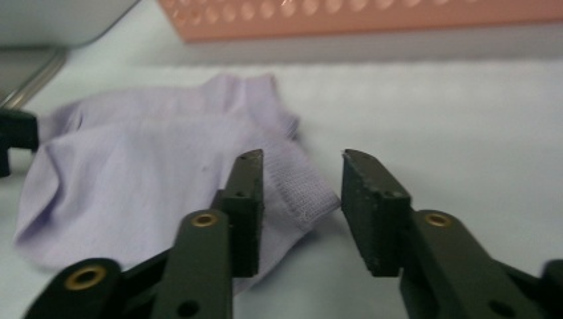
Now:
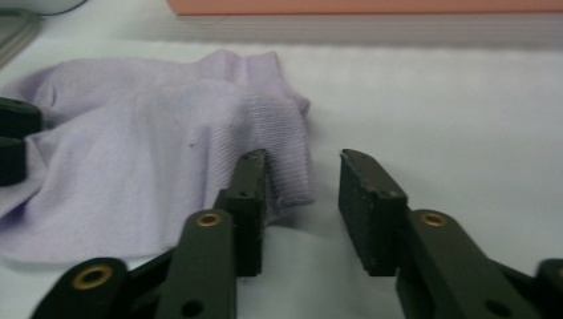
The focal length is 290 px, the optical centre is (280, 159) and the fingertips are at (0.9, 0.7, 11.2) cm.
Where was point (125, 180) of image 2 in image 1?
[133, 192]
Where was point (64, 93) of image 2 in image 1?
[88, 118]
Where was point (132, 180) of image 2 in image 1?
[139, 193]
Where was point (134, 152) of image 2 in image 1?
[145, 169]
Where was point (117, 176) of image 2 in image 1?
[127, 188]
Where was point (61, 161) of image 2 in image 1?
[81, 175]
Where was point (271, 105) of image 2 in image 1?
[265, 122]
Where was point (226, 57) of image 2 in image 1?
[227, 81]
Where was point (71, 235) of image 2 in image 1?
[89, 243]
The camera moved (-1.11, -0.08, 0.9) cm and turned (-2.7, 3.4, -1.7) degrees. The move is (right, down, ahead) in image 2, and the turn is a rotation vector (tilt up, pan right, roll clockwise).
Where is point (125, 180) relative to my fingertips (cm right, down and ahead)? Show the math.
In image 1: (133, 192)
Lens distortion: small, but the shift is too small to rely on once the turn is undone
Depth by eye ≈ 12.2 cm
Right of the camera = (x − centre x) × depth / focal length = (125 − 280) × 12.2 / 290 = -6.5 cm
Down from the camera = (y − centre y) × depth / focal length = (180 − 159) × 12.2 / 290 = 0.9 cm
Offset = (right, down, depth) − fingertips = (-6.5, 0.9, 12.2) − (0.9, 0.7, 11.2) = (-7.4, 0.2, 1.0) cm
Is that point where the fingertips would close? no
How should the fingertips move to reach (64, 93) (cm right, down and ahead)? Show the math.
In image 1: (88, 118)
Lens distortion: small
Without the rotation = (88, 118) rotated by (2.7, -3.4, 1.7) degrees = (62, 96)
Shift in y = 96 − 93 = 3 px, too small to triangulate
Depth by eye ≈ 16.7 cm
Right of the camera ≈ -12.6 cm
Down from the camera ≈ -3.8 cm
Offset = (right, down, depth) − fingertips = (-12.6, -3.8, 16.7) − (0.9, 0.7, 11.2) = (-13.5, -4.5, 5.5) cm
Is that point where the fingertips would close? no
